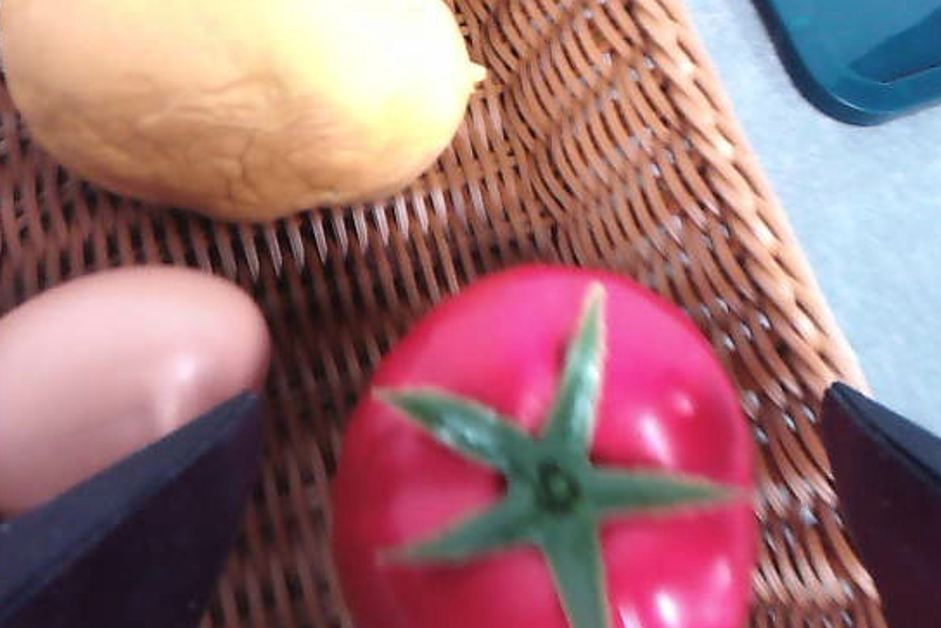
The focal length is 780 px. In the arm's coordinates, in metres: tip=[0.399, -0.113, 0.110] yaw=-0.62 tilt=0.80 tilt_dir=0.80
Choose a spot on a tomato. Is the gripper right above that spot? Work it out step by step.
Tomato: at (550, 469)
Where the gripper would land: (549, 413)
Gap right in the image ~ 0.001 m
Gap up in the image ~ -0.008 m
Image right, in the arm's axes = (cos(yaw), sin(yaw)) = (cos(-0.62), sin(-0.62)) = (0.814, -0.581)
Image up, in the arm's axes = (-sin(yaw), cos(yaw)) = (0.581, 0.814)
Move = gap right * image right + gap up * image up = 0.001 * (0.814, -0.581) + (-0.008) * (0.581, 0.814) = (-0.004, -0.007) m
Target = tip + move = (0.399, -0.113) + (-0.004, -0.007) = (0.395, -0.120) m
Distance to move = sqrt((-0.004)**2 + (-0.007)**2) = 0.008 m
Lined up (within 0.02 m)? 0.008 < 0.02, so yes
